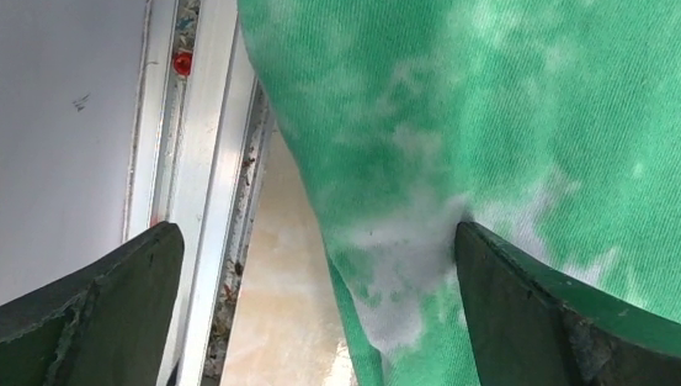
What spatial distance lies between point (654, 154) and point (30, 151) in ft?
0.53

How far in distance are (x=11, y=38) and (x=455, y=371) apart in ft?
0.49

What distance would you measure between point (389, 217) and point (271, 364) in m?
0.09

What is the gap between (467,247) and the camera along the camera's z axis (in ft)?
0.45

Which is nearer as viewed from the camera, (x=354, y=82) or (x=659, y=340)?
(x=659, y=340)

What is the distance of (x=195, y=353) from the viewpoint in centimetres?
22.3

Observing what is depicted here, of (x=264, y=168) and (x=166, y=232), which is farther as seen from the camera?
(x=264, y=168)

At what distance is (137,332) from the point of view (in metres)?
0.11

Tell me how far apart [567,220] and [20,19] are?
14.3cm

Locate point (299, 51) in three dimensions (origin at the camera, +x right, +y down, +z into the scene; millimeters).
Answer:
(-9, -30, 110)

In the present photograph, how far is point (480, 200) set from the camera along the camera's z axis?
0.444ft

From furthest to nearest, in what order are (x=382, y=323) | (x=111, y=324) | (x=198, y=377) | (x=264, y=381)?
(x=198, y=377) → (x=264, y=381) → (x=382, y=323) → (x=111, y=324)

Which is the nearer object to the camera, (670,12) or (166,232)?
(670,12)

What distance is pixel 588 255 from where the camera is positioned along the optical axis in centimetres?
13.8

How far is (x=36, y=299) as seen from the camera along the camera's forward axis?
0.09m

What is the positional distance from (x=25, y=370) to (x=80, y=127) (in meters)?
0.12

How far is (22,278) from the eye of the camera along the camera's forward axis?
6.37 inches

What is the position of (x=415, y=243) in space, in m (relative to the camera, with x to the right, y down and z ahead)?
(0.020, 0.013, 0.142)

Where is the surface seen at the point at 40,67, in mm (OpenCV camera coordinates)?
(-81, -34, 138)

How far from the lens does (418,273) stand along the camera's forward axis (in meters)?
0.15

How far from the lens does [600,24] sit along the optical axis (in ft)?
0.38

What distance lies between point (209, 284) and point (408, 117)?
0.12m

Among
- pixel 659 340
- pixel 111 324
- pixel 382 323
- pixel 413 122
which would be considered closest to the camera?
pixel 659 340
